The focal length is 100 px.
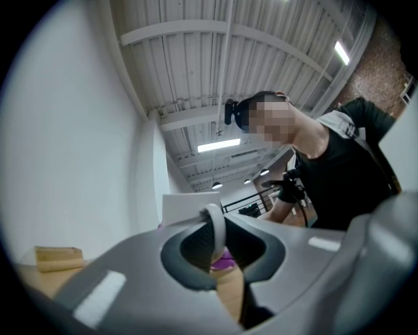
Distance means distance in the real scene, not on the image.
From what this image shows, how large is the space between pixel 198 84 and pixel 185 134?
123.2 centimetres

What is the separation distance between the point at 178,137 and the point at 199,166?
1712mm

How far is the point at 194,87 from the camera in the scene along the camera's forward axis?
57.86 inches

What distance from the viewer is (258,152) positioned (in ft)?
13.425

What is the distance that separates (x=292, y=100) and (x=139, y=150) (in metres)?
3.980

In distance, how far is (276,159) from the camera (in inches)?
175.75

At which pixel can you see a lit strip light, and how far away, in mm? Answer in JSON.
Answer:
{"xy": [218, 144], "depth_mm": 2300}

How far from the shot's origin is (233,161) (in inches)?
163.19

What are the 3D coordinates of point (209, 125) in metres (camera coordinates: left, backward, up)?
(0.096, -2.397, 1.014)

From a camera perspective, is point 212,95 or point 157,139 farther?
point 212,95

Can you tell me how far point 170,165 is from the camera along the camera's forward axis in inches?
104.01

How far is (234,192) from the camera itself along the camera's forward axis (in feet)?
15.381

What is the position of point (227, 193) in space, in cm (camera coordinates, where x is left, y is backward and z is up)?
(-66.8, -461.6, -135.7)

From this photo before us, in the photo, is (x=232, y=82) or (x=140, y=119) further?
(x=232, y=82)

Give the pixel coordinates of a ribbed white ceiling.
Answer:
[262, 45]

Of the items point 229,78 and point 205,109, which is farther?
point 205,109

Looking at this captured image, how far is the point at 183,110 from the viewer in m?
1.806

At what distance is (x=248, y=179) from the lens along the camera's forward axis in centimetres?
501.9

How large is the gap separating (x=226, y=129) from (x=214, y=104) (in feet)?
2.942
